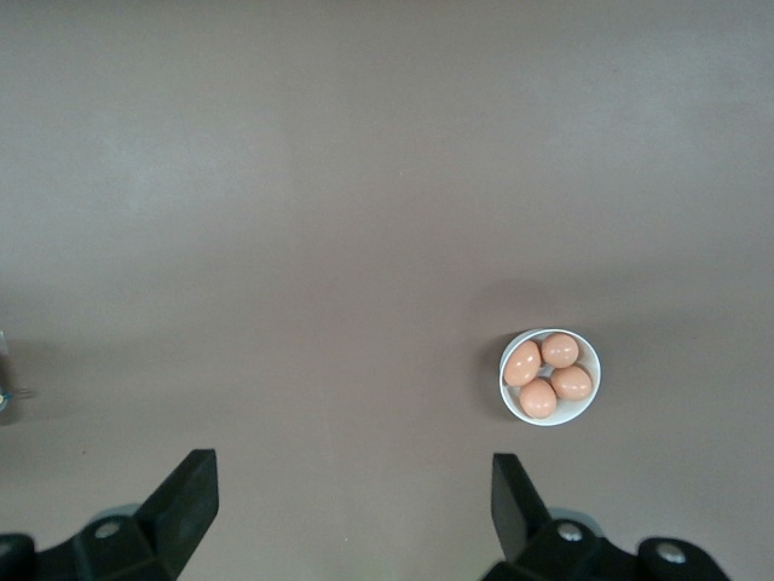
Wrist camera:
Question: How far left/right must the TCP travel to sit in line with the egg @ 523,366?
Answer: Approximately 16.8cm right.

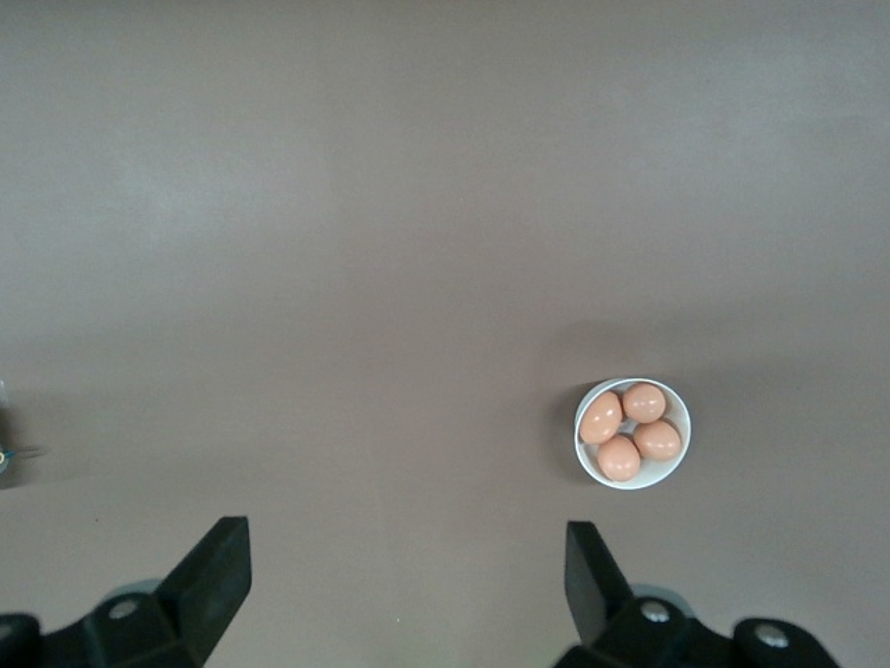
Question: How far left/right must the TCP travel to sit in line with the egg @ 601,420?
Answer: Approximately 16.8cm right.

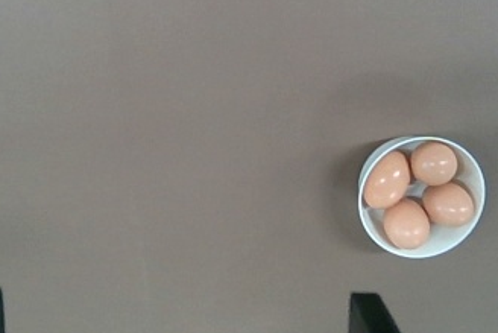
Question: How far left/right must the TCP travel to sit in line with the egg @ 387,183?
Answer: Approximately 16.8cm right.

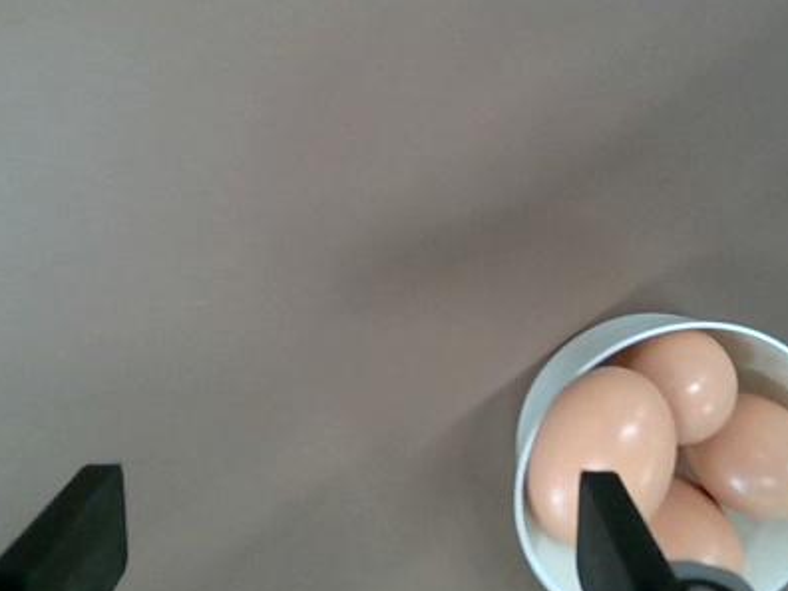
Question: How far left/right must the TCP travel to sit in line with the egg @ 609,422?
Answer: Approximately 7.5cm right.

